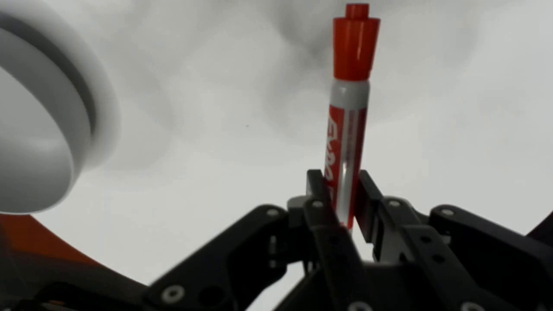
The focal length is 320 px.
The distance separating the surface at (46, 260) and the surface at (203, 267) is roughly 218.2 centimetres.
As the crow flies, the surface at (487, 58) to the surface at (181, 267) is 24.5 centimetres.
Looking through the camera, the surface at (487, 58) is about 22.7 centimetres away.
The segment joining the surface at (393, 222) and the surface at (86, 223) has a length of 40.6 centimetres.
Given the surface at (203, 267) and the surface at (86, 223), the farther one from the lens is the surface at (86, 223).
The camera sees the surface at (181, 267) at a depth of 9.2 centimetres.
